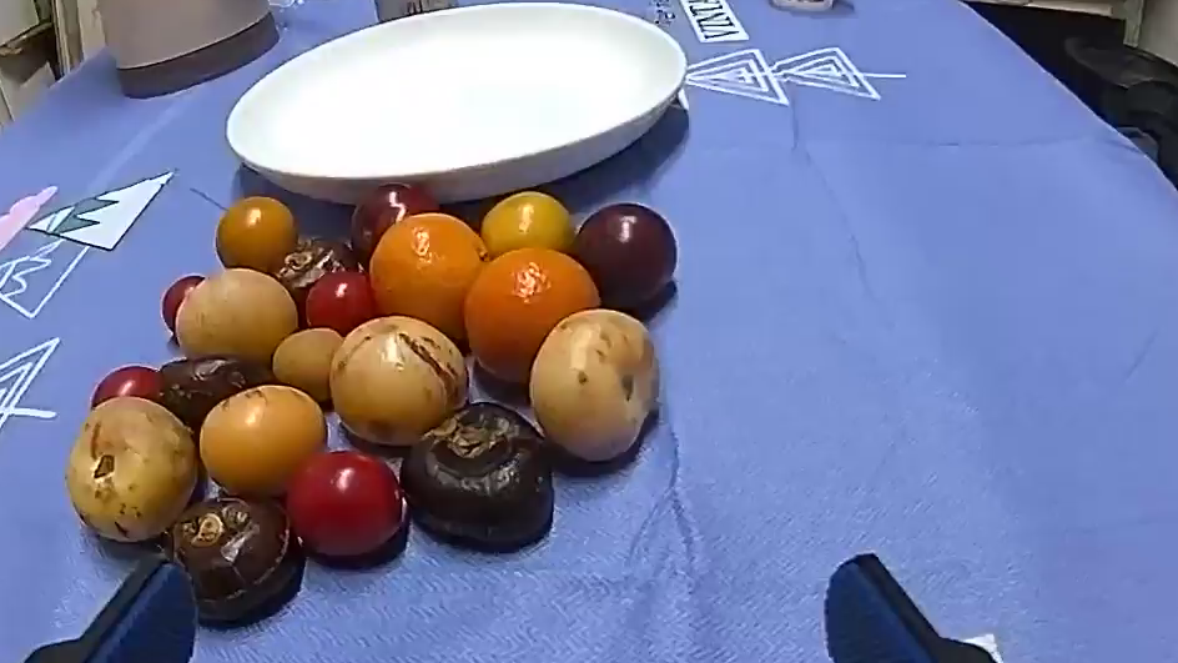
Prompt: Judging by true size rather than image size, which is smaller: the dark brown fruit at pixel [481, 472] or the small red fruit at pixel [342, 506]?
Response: The small red fruit

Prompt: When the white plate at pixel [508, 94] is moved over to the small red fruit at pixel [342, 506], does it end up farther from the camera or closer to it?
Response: Closer

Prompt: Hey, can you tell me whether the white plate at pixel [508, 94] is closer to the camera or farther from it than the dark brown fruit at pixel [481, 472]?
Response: Farther

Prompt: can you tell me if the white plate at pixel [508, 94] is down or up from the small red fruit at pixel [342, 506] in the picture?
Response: Up

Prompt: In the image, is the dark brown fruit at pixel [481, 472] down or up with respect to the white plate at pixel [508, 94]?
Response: Down

